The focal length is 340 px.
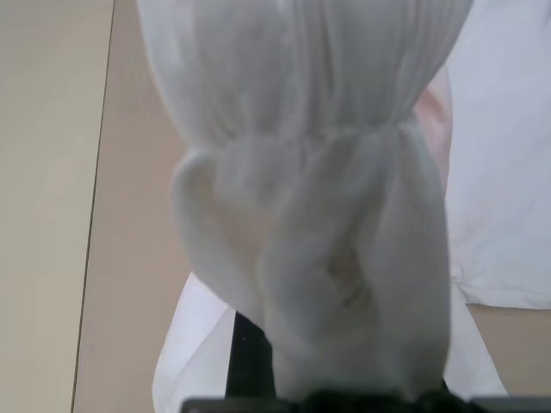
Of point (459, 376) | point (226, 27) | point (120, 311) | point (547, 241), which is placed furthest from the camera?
point (120, 311)

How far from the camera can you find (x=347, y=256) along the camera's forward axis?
0.208 ft

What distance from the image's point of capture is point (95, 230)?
29.4 cm

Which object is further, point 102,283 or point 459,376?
point 102,283

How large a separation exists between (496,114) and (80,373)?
13.57 inches

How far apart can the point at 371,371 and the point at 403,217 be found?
29 millimetres

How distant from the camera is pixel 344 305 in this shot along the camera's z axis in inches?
2.49

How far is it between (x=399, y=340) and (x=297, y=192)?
0.03m

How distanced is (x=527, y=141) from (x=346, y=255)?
222mm

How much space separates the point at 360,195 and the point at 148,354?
0.739ft

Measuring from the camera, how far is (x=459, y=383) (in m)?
0.08

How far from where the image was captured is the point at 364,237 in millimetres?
63

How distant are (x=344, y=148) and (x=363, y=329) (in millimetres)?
34

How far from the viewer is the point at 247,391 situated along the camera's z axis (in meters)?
0.06

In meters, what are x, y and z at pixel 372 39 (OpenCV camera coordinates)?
(0.016, -0.027, 0.055)

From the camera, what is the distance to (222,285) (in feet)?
0.24

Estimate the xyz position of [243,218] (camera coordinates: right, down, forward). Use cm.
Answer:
(-0.6, 0.2, 6.0)

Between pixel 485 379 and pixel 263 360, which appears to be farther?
pixel 485 379

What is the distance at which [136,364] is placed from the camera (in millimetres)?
232

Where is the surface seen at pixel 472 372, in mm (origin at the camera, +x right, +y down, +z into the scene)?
(58, 49, 97)

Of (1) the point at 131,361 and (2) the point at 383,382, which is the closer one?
(2) the point at 383,382

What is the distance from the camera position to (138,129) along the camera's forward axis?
1.096ft

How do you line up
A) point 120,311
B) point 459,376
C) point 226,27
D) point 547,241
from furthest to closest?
point 120,311 → point 547,241 → point 459,376 → point 226,27
